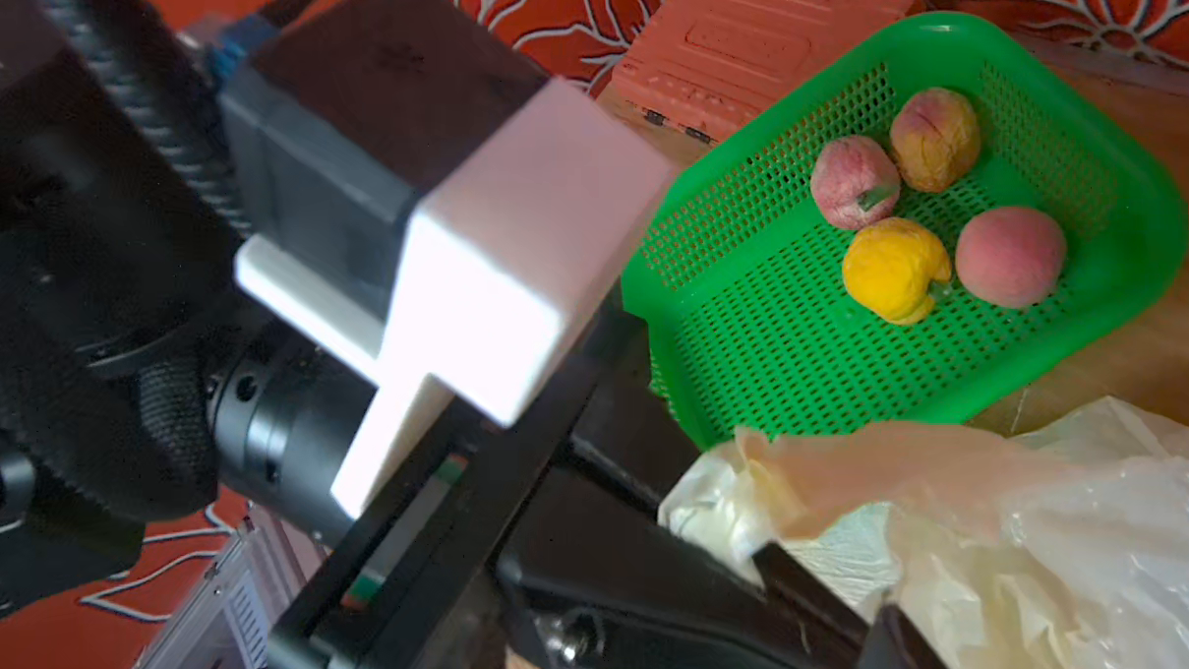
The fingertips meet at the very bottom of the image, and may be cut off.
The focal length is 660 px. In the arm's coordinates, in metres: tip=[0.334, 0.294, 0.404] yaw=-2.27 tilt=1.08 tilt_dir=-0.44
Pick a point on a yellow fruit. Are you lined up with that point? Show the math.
Yellow fruit: pixel (895, 267)
Where the gripper would land, going straight down: (786, 667)
Error right in the picture ≈ 0.008 m
Error up in the picture ≈ 0.236 m
Picture right, in the arm's axes = (cos(yaw), sin(yaw)) = (cos(-2.27), sin(-2.27)) = (-0.644, -0.765)
Picture up, in the arm's axes = (-sin(yaw), cos(yaw)) = (0.765, -0.644)
Move = error right × picture right + error up × picture up = 0.008 × (-0.644, -0.765) + 0.236 × (0.765, -0.644) = (0.175, -0.158) m
Goal = tip + move = (0.334, 0.294) + (0.175, -0.158) = (0.509, 0.136) m
Distance to move = √(0.175² + (-0.158)²) = 0.236 m
Lined up (within 0.02 m)? 0.236 ≥ 0.02, so no
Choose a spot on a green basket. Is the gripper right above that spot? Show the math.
Green basket: pixel (770, 356)
Where the gripper would land, going straight down: (786, 667)
Error right in the picture ≈ -0.105 m
Error up in the picture ≈ 0.225 m
Picture right, in the arm's axes = (cos(yaw), sin(yaw)) = (cos(-2.27), sin(-2.27)) = (-0.644, -0.765)
Picture up, in the arm's axes = (-sin(yaw), cos(yaw)) = (0.765, -0.644)
Move = error right × picture right + error up × picture up = -0.105 × (-0.644, -0.765) + 0.225 × (0.765, -0.644) = (0.240, -0.065) m
Goal = tip + move = (0.334, 0.294) + (0.240, -0.065) = (0.574, 0.229) m
Distance to move = √(0.240² + (-0.065)²) = 0.249 m
Lined up (within 0.02 m)? 0.249 ≥ 0.02, so no
